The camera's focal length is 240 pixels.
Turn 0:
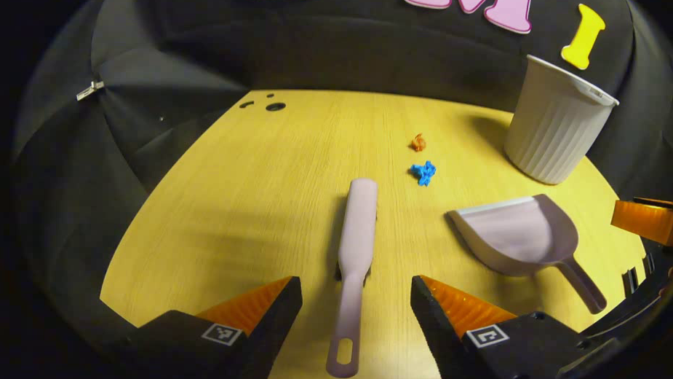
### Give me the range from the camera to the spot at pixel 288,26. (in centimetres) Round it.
44

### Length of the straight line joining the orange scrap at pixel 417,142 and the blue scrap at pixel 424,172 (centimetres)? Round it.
10

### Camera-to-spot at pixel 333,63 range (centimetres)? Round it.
54

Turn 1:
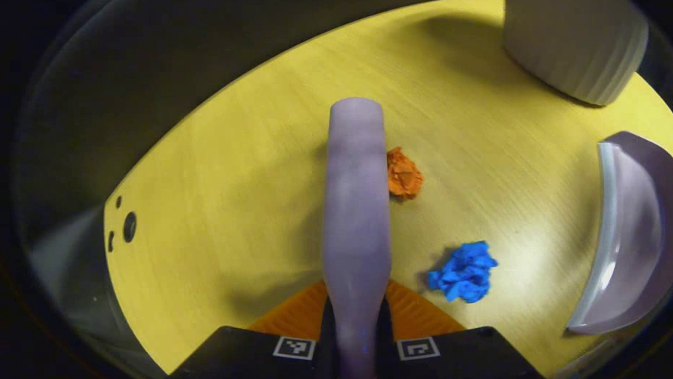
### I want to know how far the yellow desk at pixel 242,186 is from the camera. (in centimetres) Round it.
20

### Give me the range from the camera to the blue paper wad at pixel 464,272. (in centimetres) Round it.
12

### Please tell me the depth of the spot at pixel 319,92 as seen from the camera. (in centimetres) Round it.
22

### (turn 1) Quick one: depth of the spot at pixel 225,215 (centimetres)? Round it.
20

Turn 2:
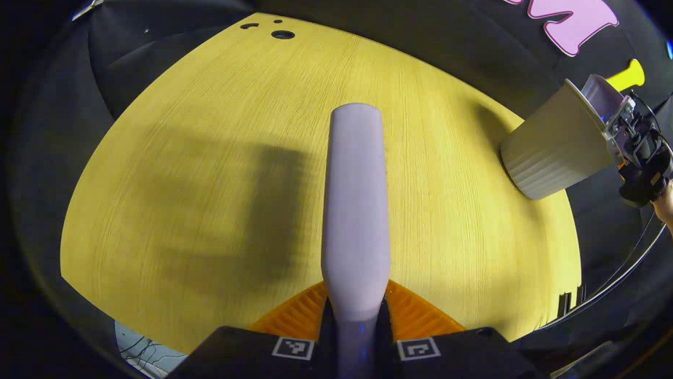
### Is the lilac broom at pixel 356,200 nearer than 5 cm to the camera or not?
no

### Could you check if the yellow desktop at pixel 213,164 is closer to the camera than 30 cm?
yes

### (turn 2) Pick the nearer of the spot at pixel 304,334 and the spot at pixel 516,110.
spot at pixel 304,334

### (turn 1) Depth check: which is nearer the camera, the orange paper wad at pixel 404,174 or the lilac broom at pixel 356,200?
lilac broom

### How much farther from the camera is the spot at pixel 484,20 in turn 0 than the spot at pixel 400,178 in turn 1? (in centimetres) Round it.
19

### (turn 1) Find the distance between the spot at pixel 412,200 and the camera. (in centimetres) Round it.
16

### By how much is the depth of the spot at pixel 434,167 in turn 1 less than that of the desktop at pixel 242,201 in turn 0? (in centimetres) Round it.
17

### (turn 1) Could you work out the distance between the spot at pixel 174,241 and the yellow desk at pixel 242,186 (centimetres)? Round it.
12

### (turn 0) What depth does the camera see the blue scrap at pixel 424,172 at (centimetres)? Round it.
36

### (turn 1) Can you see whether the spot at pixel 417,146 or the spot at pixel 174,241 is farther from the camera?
spot at pixel 174,241

